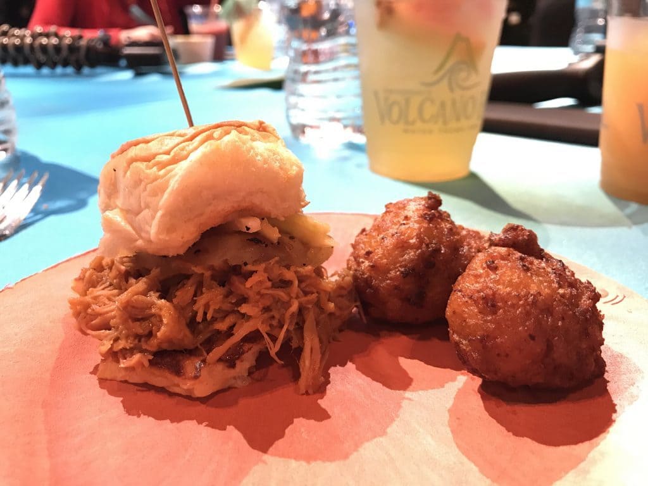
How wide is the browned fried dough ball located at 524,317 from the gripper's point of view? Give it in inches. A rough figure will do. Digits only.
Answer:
2
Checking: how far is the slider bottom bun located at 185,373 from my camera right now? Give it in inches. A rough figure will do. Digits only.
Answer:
9
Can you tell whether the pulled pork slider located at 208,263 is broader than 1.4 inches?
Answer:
yes
